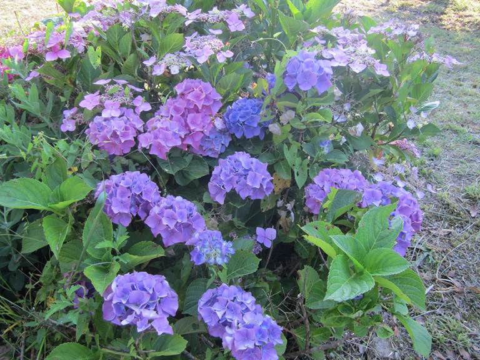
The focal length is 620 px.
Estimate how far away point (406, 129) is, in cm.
176.3
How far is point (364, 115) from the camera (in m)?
1.785
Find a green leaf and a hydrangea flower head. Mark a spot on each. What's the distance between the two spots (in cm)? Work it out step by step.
Green leaf: at (97, 229), depth ~ 130.8 cm
Hydrangea flower head: at (140, 302), depth ~ 119.8 cm
Gap across the image ~ 17.2 cm
Depth gap = 130.8 - 119.8 = 11.0 cm
Total distance = sqrt(gap across the image**2 + depth gap**2) = sqrt(17.2**2 + 11.0**2) = 20.4 cm
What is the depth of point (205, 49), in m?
1.524
